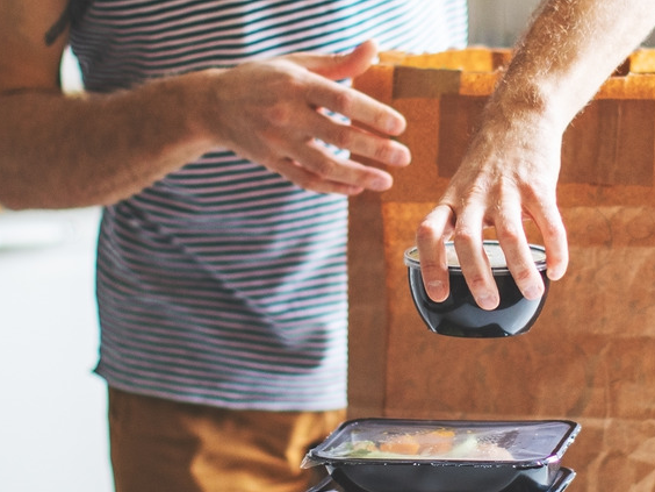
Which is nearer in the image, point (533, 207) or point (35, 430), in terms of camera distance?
point (533, 207)

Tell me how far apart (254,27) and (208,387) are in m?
0.33

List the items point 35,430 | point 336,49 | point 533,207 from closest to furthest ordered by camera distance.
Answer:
point 533,207, point 336,49, point 35,430

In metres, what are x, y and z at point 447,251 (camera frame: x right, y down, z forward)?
(0.07, 0.00, 0.93)

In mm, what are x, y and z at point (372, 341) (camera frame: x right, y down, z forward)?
(29, 62, 1058)

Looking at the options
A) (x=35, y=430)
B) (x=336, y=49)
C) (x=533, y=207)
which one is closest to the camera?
(x=533, y=207)

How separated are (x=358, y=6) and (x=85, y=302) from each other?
3.35ft

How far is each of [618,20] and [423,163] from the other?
0.17m

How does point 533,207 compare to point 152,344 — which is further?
point 152,344

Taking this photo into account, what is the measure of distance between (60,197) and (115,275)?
0.18 m

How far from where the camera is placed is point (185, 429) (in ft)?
5.06

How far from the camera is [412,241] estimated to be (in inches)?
41.0

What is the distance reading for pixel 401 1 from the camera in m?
1.48

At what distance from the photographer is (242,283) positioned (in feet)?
4.91

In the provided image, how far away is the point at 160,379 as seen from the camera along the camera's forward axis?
1.55m

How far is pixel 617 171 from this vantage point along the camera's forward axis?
39.4 inches

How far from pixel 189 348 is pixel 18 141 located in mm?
248

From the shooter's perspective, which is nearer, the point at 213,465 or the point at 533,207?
the point at 533,207

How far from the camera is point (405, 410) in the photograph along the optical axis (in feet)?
3.45

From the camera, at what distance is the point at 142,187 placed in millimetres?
1357

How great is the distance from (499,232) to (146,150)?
1.43 feet

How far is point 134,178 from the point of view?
4.37 ft

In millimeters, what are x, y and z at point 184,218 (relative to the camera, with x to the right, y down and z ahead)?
(-131, -25, 1517)
